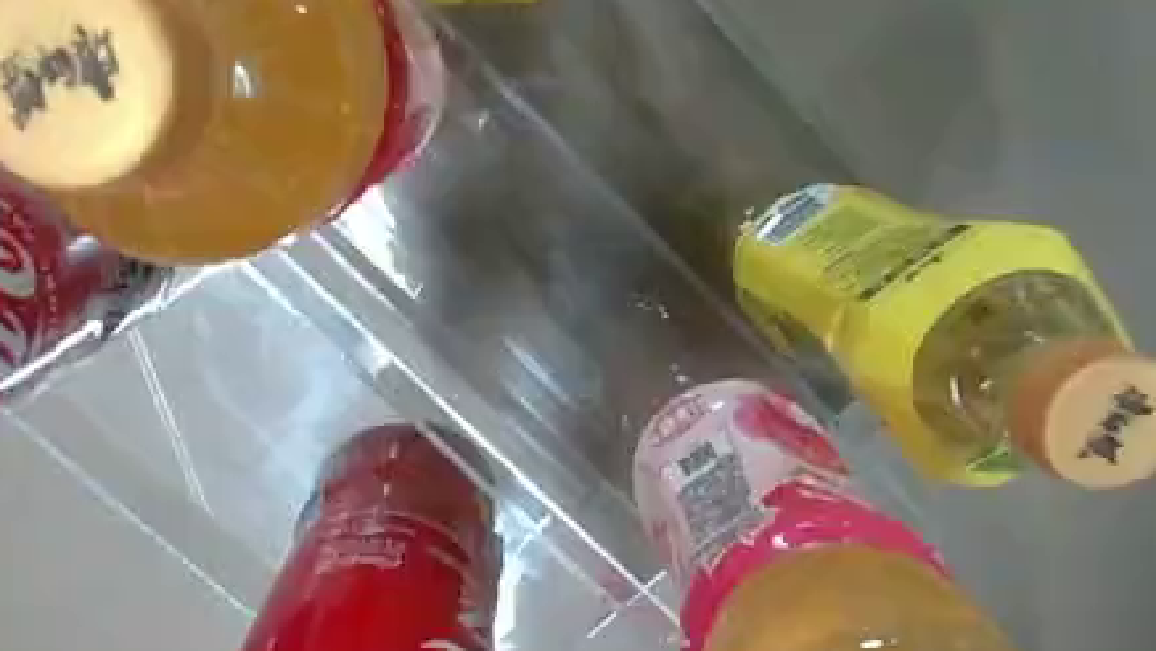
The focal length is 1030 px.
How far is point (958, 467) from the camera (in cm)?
25.4
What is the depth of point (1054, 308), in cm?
23.6
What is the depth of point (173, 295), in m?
0.283
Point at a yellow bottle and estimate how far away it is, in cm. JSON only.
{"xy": [977, 332], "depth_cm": 24.0}
